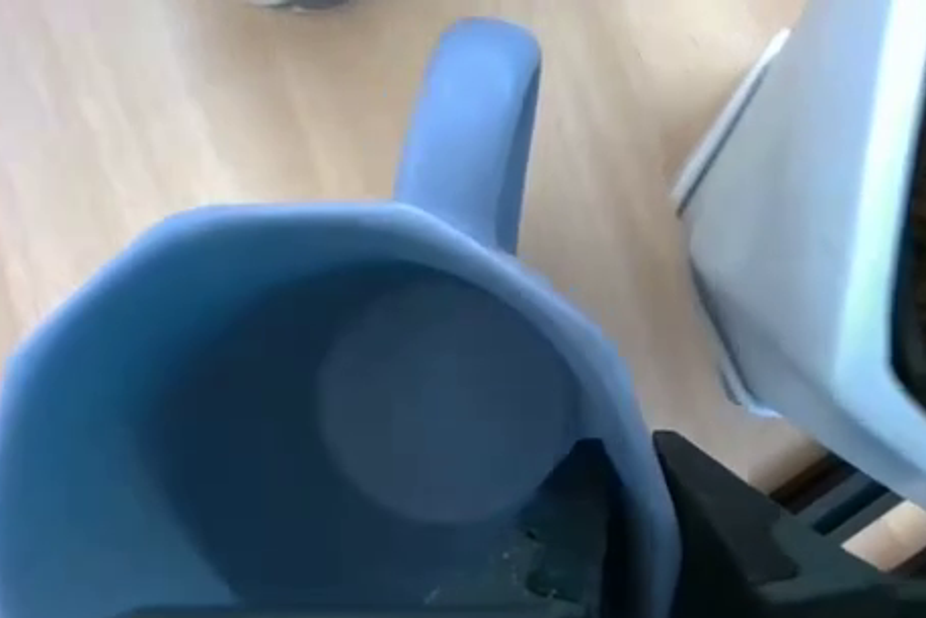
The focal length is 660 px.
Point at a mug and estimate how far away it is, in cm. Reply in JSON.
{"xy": [317, 371], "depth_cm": 12.9}
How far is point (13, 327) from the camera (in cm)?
16.7
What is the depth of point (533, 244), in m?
0.174
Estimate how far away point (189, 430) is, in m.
0.108
